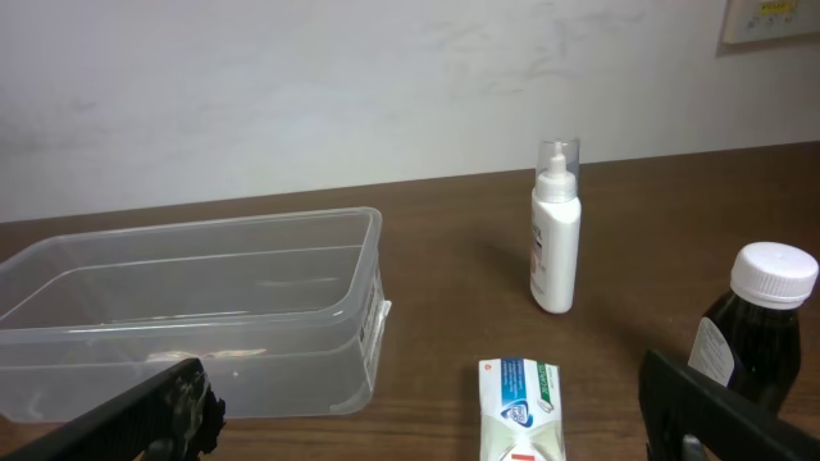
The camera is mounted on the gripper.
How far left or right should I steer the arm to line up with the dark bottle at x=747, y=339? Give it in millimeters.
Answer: Right by 173 millimeters.
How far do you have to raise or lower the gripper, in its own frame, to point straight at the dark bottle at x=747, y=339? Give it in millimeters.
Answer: Down by 67 millimeters.
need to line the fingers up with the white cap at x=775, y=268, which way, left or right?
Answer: Right.
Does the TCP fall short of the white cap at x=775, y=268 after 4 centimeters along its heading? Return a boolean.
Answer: True
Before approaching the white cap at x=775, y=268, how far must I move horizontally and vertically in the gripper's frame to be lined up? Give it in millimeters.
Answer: Right by 171 millimeters and down by 25 millimeters.
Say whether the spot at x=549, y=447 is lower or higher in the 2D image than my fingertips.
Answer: Lower.
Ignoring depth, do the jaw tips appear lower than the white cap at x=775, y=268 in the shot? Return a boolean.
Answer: True.
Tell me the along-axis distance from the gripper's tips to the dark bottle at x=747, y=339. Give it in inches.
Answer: Approx. 3.8 inches.
